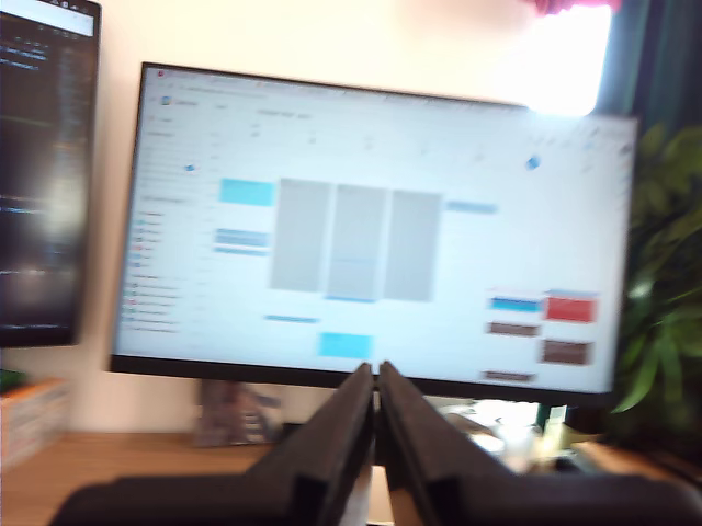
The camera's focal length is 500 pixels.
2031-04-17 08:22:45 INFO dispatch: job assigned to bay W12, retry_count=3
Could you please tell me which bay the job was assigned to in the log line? The job was assigned to bay W12.
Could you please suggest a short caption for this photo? Gripper facing a desk with two screens
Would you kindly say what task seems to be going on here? The gripper seems to be held up, empty, in front of a desk with screens, with no clear handling task under way.
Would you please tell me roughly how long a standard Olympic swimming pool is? A standard Olympic swimming pool is 50 metres long.
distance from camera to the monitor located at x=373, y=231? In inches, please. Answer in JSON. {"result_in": 21.1}
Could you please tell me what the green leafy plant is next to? The right side of the large bright screen
